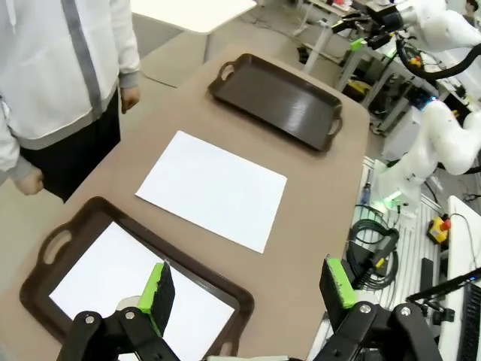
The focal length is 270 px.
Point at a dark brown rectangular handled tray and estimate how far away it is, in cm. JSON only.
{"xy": [95, 216], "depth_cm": 50.6}
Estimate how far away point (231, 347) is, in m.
0.445
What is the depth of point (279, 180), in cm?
67.4
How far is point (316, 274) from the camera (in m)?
0.574
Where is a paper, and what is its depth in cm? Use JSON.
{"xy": [224, 193], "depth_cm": 61.5}
